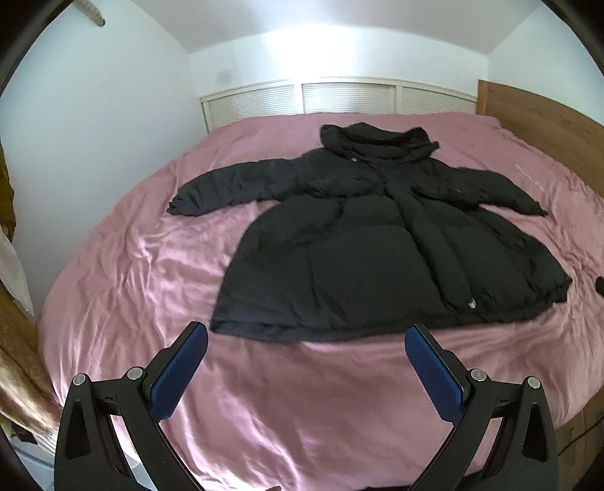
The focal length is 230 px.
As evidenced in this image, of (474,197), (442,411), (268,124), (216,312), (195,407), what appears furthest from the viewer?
(268,124)

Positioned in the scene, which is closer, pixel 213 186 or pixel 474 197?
pixel 474 197

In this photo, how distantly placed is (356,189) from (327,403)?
40.1cm

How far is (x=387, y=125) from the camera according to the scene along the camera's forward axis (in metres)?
1.012

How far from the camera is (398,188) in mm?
473

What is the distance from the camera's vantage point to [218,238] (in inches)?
16.97

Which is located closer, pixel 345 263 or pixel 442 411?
pixel 442 411

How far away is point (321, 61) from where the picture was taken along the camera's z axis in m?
1.163

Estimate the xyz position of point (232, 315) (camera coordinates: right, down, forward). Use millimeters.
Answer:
(-89, 74, 273)

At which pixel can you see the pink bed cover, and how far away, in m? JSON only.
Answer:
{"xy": [151, 264], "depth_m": 0.396}

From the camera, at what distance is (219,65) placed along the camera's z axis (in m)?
1.192

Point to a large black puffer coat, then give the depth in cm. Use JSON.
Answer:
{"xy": [378, 242], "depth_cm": 31.6}

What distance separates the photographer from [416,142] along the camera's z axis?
640mm

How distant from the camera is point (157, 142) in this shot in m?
1.081

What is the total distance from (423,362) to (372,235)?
0.259 metres

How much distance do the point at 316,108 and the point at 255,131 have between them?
2.192 feet

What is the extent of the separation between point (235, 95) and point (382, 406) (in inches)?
74.65

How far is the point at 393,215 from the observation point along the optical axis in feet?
1.225

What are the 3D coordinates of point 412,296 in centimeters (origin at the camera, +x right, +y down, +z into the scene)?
(12.8, 4.8, 25.4)
